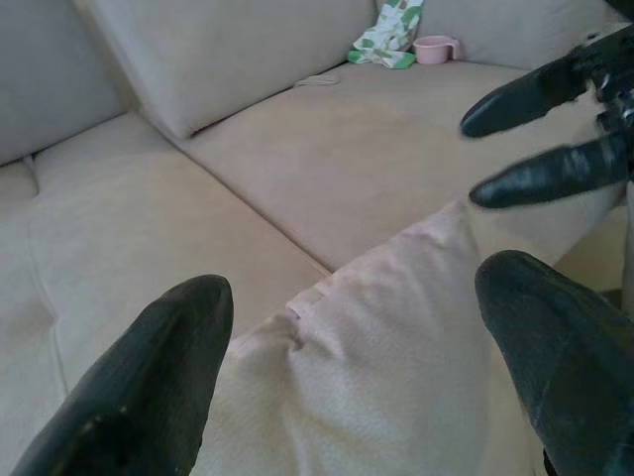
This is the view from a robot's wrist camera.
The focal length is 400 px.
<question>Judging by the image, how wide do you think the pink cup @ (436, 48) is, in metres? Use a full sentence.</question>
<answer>A gripper closing on the pink cup @ (436, 48) needs an opening of about 0.092 metres.</answer>
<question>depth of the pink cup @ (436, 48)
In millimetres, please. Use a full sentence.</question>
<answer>The z-distance from the camera to the pink cup @ (436, 48) is 824 millimetres.</answer>
